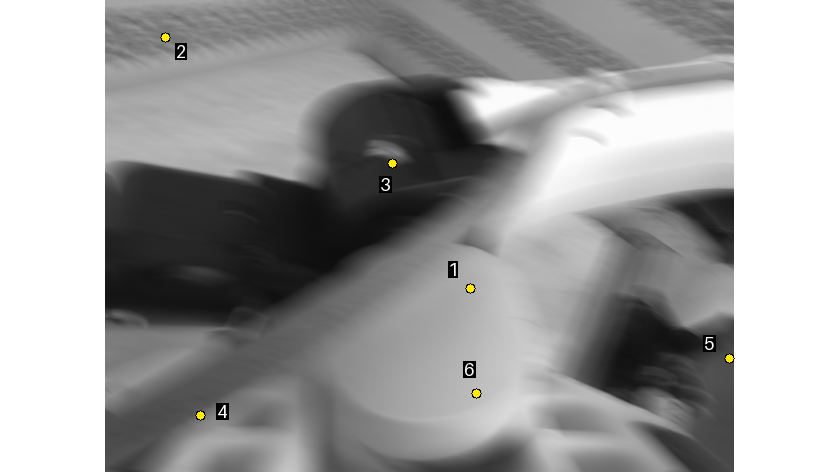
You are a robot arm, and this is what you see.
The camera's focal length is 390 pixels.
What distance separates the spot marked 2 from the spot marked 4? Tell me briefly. Straight line: 68.1 centimetres.
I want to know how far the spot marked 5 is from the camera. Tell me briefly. The depth is 61.2 centimetres.
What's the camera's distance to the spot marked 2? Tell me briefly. Close to 56.0 centimetres.
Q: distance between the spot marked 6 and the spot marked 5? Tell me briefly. ~76.1 centimetres
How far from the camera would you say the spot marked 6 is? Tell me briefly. 6.0 centimetres, roughly.
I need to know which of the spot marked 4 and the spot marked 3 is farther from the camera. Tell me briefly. The spot marked 3 is further.
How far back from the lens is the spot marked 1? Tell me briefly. It's roughly 7.8 centimetres from the lens.
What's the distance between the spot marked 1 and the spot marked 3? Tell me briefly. roughly 7.2 centimetres
